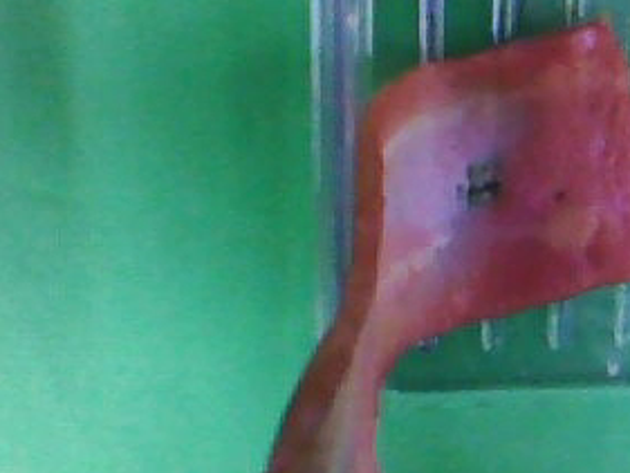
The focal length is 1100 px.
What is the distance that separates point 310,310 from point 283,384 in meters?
0.014

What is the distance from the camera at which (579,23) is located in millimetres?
163

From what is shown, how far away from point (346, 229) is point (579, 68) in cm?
4.4

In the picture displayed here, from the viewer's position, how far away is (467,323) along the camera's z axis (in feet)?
0.580

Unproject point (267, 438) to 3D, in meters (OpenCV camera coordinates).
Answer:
(-0.008, 0.033, 0.191)

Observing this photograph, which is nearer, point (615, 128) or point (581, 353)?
point (615, 128)

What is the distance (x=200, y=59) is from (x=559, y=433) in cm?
8.8

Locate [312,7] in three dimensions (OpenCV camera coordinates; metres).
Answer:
(0.000, -0.034, 0.162)

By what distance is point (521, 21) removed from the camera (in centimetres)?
16.2

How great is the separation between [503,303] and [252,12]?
0.197ft

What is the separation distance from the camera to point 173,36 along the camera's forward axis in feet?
0.538

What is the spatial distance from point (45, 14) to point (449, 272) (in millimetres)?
72

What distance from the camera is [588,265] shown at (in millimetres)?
171

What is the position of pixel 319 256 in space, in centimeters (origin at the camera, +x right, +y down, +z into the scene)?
(0.1, 0.3, 17.8)

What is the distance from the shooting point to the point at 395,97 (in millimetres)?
163

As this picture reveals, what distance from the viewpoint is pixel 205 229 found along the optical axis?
176 millimetres

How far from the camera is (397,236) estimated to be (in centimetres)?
17.1

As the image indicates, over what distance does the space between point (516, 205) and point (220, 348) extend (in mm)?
53

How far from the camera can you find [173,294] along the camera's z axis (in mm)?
180
